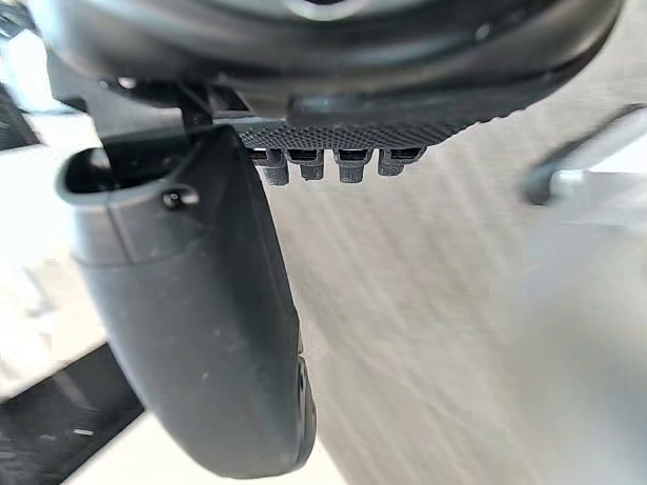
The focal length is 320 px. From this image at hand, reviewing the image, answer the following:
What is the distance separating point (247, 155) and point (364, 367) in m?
0.938

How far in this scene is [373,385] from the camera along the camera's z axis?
3.010ft

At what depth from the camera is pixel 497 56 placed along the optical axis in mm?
47

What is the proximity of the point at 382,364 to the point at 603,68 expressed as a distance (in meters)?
0.770

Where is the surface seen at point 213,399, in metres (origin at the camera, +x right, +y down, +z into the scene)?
(-0.021, 0.030, 0.061)

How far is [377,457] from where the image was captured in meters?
0.998

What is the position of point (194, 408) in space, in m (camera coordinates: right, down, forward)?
(-0.025, 0.032, 0.061)

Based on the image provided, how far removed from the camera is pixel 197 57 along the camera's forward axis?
4.4 centimetres

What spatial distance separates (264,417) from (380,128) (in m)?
0.071

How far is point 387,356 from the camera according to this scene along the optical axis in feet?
2.824

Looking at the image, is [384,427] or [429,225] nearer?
[429,225]

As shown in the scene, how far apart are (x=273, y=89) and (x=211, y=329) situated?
0.040m

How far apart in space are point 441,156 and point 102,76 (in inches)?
25.49

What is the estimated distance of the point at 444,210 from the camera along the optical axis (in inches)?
25.77

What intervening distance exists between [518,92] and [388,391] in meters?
0.968

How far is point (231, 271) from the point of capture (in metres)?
0.053

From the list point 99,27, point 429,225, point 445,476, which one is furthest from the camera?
point 445,476

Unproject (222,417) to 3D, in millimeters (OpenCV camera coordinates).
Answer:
(-20, 35, 64)

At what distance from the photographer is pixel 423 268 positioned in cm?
72.4

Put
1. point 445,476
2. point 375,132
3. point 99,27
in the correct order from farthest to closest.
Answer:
1. point 445,476
2. point 375,132
3. point 99,27

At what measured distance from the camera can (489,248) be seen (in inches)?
24.89

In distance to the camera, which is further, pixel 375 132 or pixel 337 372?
pixel 337 372

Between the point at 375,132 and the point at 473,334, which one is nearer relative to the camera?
the point at 375,132
